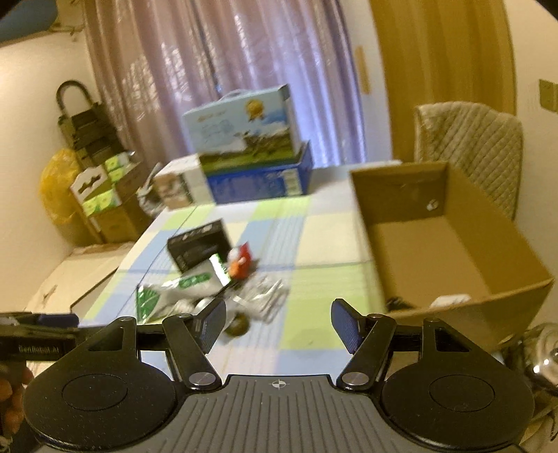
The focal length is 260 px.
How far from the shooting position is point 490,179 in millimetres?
642

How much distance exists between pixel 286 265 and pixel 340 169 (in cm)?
43.1

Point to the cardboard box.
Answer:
[464, 303]

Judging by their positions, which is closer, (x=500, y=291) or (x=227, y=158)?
(x=500, y=291)

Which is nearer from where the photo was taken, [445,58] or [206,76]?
[445,58]

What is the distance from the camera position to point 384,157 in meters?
0.92

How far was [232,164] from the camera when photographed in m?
0.68

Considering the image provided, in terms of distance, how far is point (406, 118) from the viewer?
0.67m

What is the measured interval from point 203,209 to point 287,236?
1.103ft

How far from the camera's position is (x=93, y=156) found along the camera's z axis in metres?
1.55

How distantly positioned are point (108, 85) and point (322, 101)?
166.9cm

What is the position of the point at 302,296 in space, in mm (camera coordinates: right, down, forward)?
(41, 90, 427)

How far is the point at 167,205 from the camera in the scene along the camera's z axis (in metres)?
0.81

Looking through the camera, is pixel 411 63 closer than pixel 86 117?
Yes

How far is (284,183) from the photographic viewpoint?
684 millimetres

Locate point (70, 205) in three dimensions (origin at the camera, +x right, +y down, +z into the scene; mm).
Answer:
(-1339, -232, 1286)

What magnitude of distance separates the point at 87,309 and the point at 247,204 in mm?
728

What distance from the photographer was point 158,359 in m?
0.35
